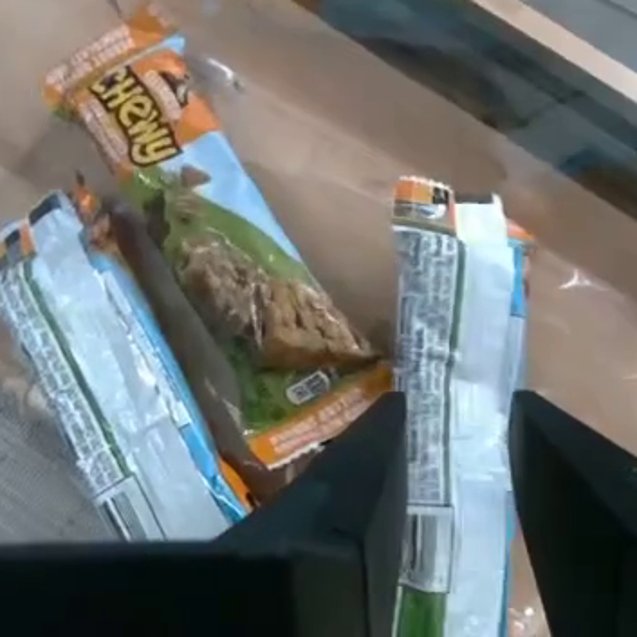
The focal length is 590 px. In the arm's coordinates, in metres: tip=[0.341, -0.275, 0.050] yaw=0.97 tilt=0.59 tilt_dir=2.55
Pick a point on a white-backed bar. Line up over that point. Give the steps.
White-backed bar: at (444, 313)
Where the gripper would land: (447, 420)
Error right in the picture ≈ 0.000 m
Error up in the picture ≈ 0.027 m
Picture right, in the arm's axes = (cos(yaw), sin(yaw)) = (cos(0.97), sin(0.97)) = (0.565, 0.825)
Picture up, in the arm's axes = (-sin(yaw), cos(yaw)) = (-0.825, 0.565)
Move = error right · picture right + error up · picture up = 0.000 · (0.565, 0.825) + 0.027 · (-0.825, 0.565) = (-0.022, 0.015) m
Goal = tip + move = (0.341, -0.275) + (-0.022, 0.015) = (0.319, -0.260) m
Length of the move = √((-0.022)² + 0.015²) = 0.027 m
Lined up to begin with (within 0.02 m)? 0.027 ≥ 0.02, so no
